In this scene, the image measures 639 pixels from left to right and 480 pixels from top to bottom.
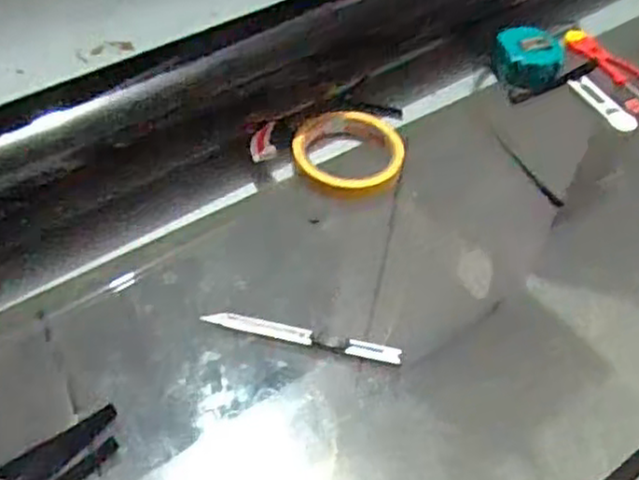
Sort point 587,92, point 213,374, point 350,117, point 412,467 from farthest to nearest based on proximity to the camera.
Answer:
point 412,467
point 587,92
point 350,117
point 213,374

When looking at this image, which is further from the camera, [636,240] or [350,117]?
[636,240]

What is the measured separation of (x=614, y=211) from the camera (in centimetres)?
141.9

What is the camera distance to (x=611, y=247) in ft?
4.71

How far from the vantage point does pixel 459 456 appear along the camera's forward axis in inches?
49.01

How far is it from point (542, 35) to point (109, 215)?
0.43 metres

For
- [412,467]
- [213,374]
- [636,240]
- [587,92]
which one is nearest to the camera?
[213,374]

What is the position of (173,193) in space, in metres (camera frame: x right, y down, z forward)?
(-0.117, -0.037, 0.580)

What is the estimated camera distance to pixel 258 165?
1.963 feet

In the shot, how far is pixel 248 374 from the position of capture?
51.1 centimetres

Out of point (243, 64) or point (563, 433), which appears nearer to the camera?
point (243, 64)

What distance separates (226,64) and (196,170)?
0.09 metres

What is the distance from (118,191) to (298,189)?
143 mm

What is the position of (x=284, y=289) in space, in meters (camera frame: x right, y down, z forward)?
(-0.026, 0.037, 0.545)

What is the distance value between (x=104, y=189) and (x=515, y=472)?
37.64 inches

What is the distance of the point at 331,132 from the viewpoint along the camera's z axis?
63.3cm

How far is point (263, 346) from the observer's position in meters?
0.52

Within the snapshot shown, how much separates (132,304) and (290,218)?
5.44 inches

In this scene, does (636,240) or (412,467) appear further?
(636,240)

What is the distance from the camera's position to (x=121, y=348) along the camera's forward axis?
0.52 m

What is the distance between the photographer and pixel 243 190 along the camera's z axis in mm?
596

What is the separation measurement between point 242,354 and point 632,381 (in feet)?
3.87

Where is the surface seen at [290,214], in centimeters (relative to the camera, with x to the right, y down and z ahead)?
(-2.3, -2.1, 57.8)
